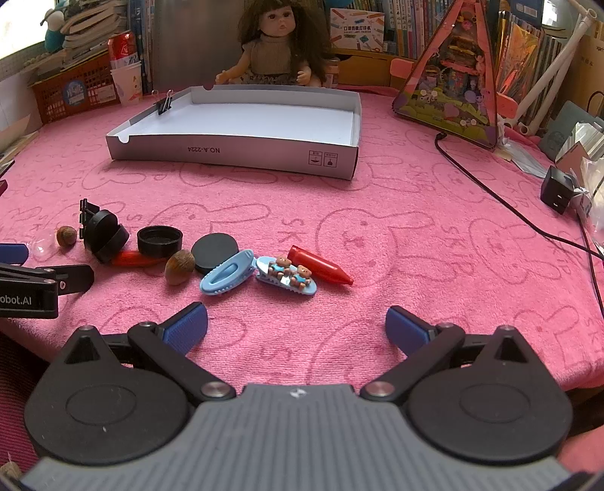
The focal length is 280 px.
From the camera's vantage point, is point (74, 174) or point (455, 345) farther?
point (74, 174)

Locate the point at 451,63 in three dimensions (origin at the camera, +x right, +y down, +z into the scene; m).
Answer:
(0.239, -0.275, 0.326)

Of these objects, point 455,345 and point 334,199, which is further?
point 334,199

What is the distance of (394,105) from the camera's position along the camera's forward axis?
410mm

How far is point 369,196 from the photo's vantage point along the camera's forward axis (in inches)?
9.66

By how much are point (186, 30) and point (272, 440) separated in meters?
0.72

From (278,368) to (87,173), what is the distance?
0.33 m

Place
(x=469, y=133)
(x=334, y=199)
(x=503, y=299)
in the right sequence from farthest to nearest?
(x=469, y=133) > (x=334, y=199) > (x=503, y=299)

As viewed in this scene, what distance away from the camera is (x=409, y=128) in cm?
38.7

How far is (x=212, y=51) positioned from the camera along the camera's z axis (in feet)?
1.67

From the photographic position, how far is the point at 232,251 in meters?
0.18

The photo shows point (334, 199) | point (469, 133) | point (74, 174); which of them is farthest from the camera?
point (469, 133)

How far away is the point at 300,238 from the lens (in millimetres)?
204

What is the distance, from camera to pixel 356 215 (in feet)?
0.74

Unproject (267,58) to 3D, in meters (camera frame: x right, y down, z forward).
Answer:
(-0.059, -0.348, 0.458)

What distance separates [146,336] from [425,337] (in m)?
0.10

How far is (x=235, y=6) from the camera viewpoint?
0.44 meters

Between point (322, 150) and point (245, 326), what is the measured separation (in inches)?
6.58

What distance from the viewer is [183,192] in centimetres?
24.3

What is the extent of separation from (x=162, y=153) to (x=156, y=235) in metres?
0.14

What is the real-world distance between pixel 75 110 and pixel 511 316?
3.172 feet

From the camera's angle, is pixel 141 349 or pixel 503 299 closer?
pixel 141 349

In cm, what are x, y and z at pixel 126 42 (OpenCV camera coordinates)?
(-36.9, -42.6, 40.5)
